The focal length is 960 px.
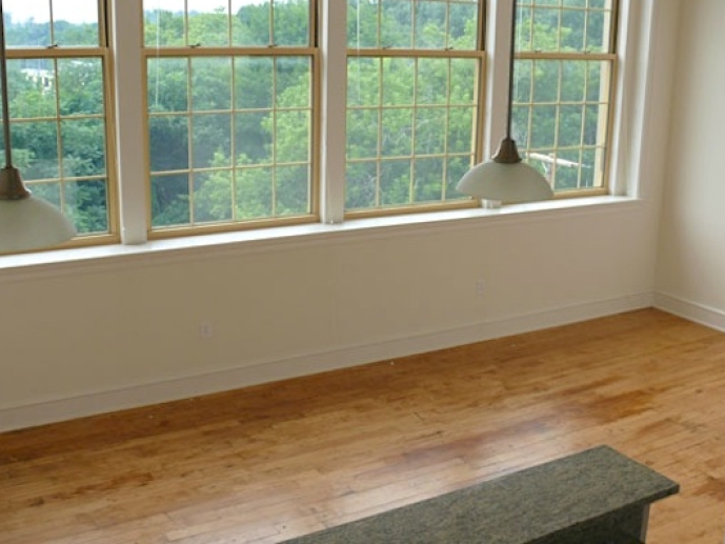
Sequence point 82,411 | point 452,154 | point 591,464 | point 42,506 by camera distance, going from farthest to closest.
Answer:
point 452,154 → point 82,411 → point 42,506 → point 591,464

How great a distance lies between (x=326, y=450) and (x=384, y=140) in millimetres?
2114

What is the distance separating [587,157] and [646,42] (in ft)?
2.92

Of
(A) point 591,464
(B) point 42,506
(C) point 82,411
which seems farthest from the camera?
(C) point 82,411

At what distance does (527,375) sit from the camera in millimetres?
5941

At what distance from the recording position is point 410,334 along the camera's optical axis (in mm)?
6190

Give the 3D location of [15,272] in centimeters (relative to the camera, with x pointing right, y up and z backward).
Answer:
(-176, 0, -481)

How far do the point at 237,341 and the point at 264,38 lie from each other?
1.75m

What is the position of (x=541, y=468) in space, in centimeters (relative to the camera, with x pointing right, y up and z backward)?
(55, -60, -293)

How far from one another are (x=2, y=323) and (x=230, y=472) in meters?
1.41

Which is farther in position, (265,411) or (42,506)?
(265,411)

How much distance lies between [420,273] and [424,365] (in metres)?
0.59

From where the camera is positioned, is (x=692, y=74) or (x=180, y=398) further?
(x=692, y=74)

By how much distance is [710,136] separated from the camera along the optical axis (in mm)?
6756

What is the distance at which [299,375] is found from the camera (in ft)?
19.0

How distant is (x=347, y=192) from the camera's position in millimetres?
5964

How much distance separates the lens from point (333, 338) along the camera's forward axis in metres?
5.88

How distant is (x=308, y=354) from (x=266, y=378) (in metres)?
0.30

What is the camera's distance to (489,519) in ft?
8.58

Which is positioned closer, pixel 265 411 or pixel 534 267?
pixel 265 411

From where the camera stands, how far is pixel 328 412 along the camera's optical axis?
530 cm

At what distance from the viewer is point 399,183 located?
20.2 ft

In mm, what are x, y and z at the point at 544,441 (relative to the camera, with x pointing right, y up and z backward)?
(957, -891, -5053)
